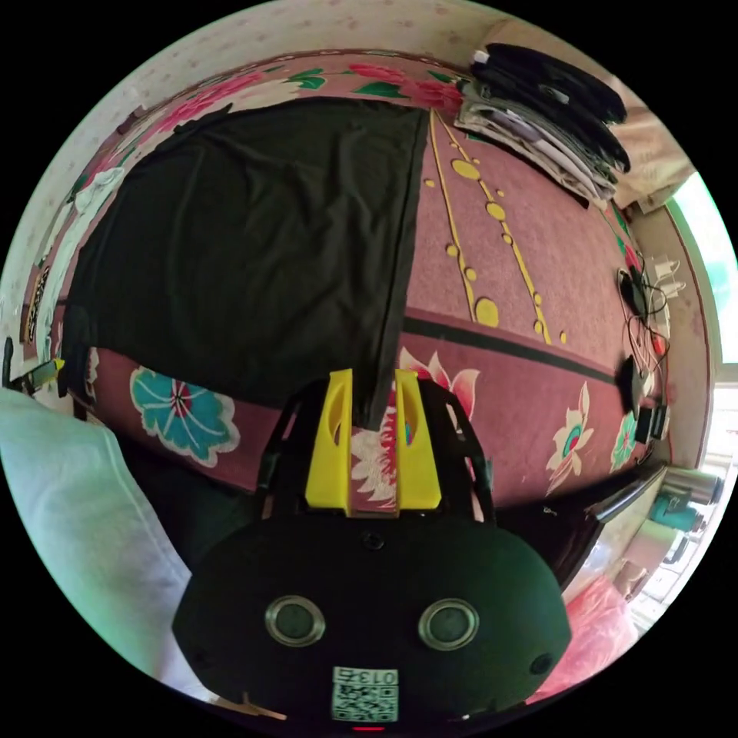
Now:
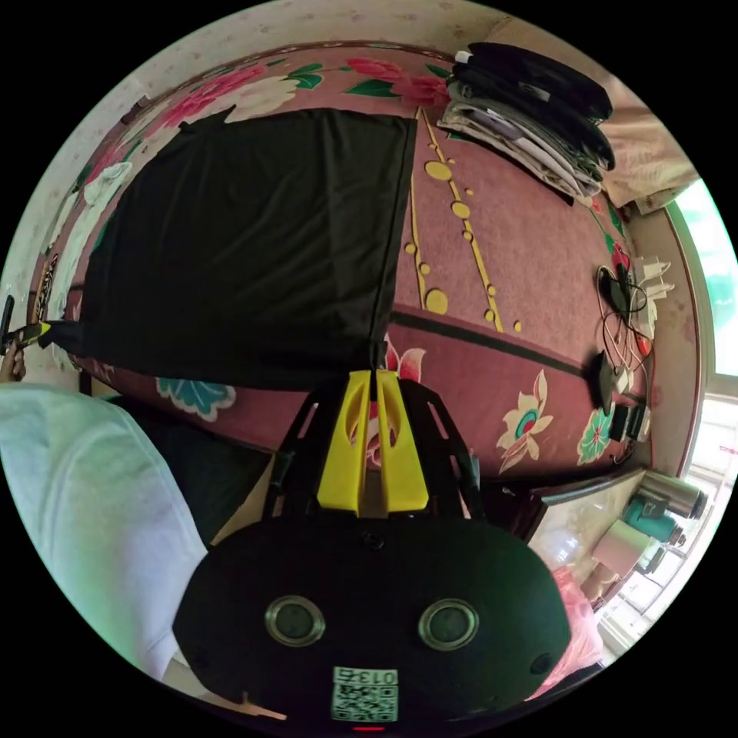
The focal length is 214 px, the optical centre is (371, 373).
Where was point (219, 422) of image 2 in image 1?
[220, 468]
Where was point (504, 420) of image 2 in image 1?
[554, 439]
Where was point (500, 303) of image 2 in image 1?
[546, 312]
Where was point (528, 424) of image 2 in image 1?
[574, 440]
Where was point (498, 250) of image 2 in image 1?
[537, 255]
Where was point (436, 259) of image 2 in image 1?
[481, 264]
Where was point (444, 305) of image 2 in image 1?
[495, 316]
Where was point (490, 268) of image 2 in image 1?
[533, 275]
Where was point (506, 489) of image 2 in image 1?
[547, 508]
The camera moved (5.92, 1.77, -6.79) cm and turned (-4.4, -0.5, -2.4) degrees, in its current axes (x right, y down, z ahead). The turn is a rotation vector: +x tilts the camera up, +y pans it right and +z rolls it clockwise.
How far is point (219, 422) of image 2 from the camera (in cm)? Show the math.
In image 1: (220, 468)
Lens distortion: too large to triangulate
Depth ~ 31.1 cm
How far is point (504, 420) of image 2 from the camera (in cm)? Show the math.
In image 1: (554, 439)
Lens distortion: too large to triangulate
Depth ~ 34.5 cm
